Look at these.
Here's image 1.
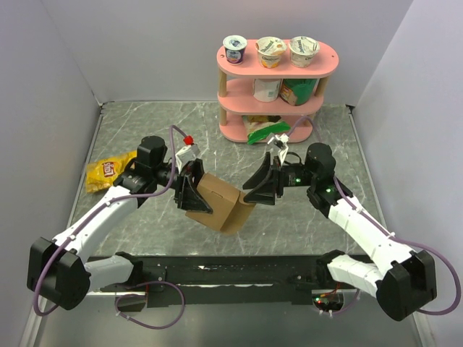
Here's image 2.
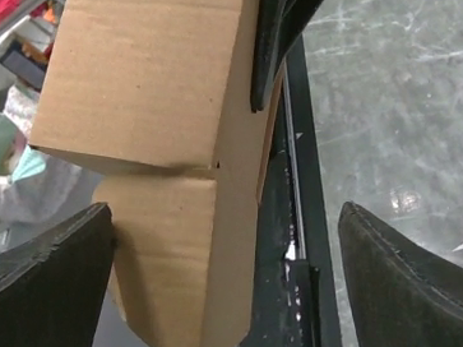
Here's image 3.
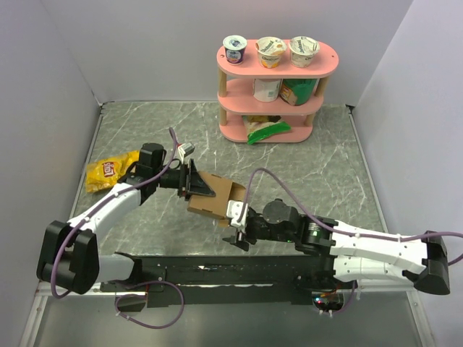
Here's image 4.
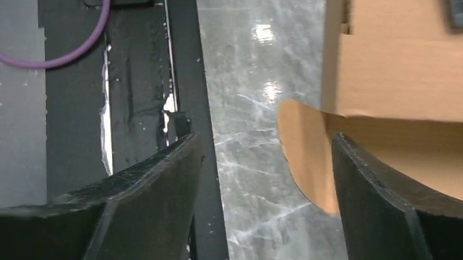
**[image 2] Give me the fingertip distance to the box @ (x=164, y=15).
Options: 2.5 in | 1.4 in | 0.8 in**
2.5 in

